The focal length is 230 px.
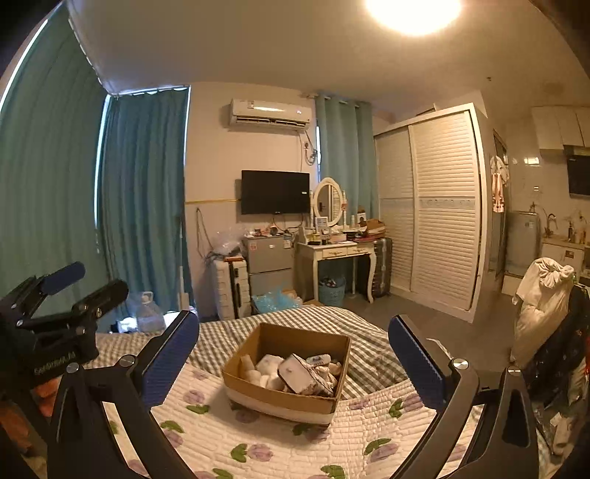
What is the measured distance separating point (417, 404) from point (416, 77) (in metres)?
2.716

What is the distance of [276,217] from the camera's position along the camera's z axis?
229.0cm

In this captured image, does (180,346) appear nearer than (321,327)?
Yes

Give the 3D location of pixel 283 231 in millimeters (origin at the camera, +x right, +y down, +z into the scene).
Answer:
(-109, -150, 2210)

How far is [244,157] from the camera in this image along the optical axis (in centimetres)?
211.3

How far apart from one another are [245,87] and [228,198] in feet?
4.183

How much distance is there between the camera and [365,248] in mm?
2268

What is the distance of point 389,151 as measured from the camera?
2.423 m

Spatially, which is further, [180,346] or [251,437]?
[251,437]

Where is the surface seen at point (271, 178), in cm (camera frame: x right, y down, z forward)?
(-23.0, -67.1, 216.6)

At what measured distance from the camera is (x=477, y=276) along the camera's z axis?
1557 millimetres

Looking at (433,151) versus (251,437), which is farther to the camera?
(433,151)

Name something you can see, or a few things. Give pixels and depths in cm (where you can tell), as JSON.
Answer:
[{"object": "small fridge", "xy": [269, 266], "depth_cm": 195.8}, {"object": "checked blanket", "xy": [229, 338], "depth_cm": 61.1}, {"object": "white garment", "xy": [542, 301]}, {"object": "white floral quilt", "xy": [295, 442], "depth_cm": 29.7}, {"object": "white wardrobe", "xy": [431, 214], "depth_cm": 199.3}, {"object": "blue basket", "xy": [332, 289], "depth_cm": 215.4}]

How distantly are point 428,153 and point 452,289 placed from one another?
4.531ft

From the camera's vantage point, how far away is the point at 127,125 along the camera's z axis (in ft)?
5.216

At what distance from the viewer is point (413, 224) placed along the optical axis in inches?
87.90

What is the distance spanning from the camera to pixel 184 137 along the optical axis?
186.3 cm

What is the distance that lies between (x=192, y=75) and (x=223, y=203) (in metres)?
1.430
